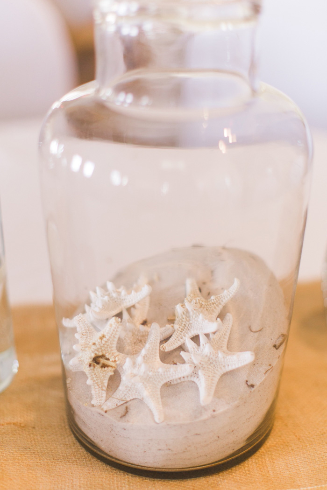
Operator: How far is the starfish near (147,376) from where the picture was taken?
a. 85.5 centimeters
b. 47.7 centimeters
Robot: b.
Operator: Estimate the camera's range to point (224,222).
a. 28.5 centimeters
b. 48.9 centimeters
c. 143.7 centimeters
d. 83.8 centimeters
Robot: b.
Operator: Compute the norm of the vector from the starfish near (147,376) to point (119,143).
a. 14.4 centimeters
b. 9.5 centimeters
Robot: a.
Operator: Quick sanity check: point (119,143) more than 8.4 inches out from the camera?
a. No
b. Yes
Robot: b.
